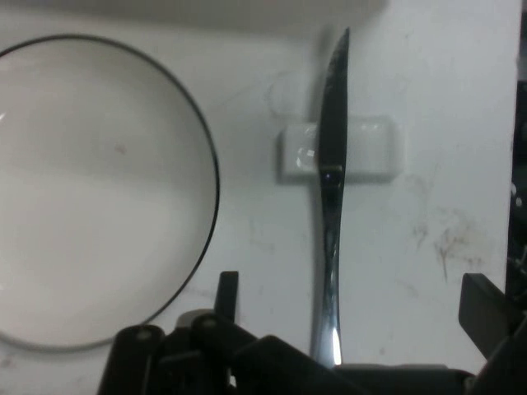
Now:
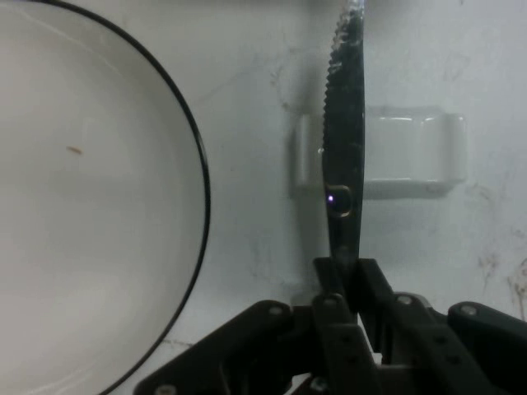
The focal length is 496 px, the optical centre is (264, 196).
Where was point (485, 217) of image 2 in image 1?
[419, 198]
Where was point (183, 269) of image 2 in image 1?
[200, 235]
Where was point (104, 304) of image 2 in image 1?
[142, 261]
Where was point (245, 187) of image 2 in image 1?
[245, 175]
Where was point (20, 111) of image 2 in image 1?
[76, 118]
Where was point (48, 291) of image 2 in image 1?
[100, 251]
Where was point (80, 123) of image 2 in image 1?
[122, 127]
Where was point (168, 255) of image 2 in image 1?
[188, 225]
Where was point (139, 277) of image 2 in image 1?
[167, 241]
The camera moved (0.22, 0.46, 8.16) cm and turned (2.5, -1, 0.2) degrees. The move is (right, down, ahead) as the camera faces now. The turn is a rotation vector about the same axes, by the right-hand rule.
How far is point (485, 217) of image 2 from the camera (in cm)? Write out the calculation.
Match in image 1: (419, 198)
Lens distortion: small
Corrected for the turn = (419, 198) rotated by (-2.5, 1, -0.2) degrees = (429, 219)
Parallax in x = 429 − 485 = -56 px
Pixels from centre = 429 − 264 = 165 px
Depth = (focal length × move right − pixels from centre × move ahead) / parallax = (496 × 0.22 − 165 × 8.16) / (-56) = (109.12 − 1346.4) / (-56) = -1237.28 / (-56) = 22.1 cm
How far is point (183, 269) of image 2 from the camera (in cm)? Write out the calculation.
Match in image 1: (200, 235)
Lens distortion: small
Corrected for the turn = (200, 235) rotated by (-2.5, 1, -0.2) degrees = (209, 257)
Parallax in x = 209 − 183 = 26 px
Pixels from centre = 209 − 264 = -55 px
Depth = (focal length × move right − pixels from centre × move ahead) / parallax = (496 × 0.22 − (-55) × 8.16) / 26 = (109.12 − (-448.8)) / 26 = 557.92 / 26 = 21.5 cm
